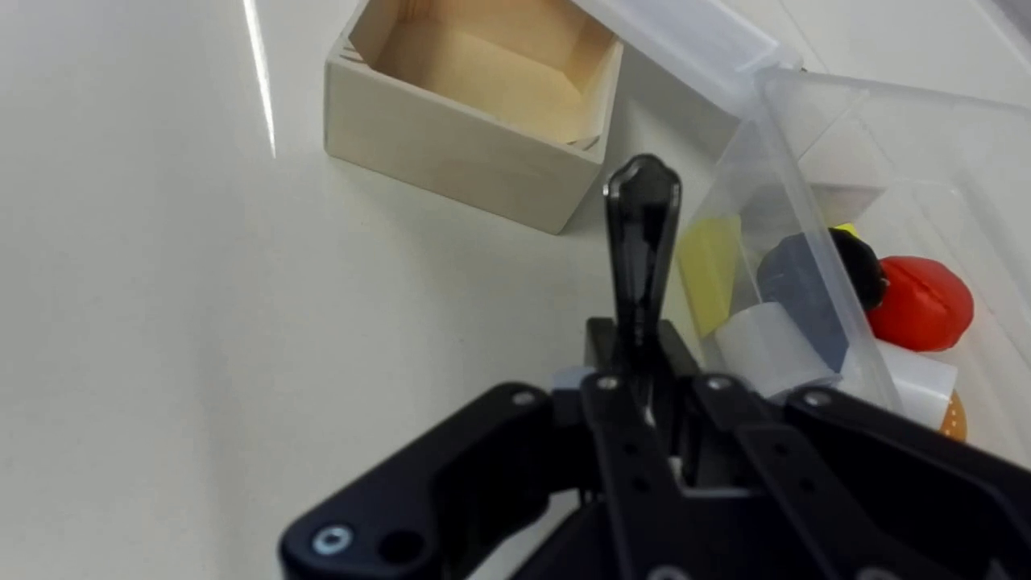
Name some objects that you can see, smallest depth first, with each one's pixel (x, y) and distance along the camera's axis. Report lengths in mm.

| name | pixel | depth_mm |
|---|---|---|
| white cylinder | [925, 385] | 278 |
| white cylinder | [761, 344] | 281 |
| yellow block | [708, 254] | 310 |
| orange toy cookie | [954, 425] | 318 |
| red toy | [925, 306] | 319 |
| translucent plastic lid | [710, 47] | 345 |
| clear plastic container | [946, 179] | 346 |
| wooden box | [499, 107] | 357 |

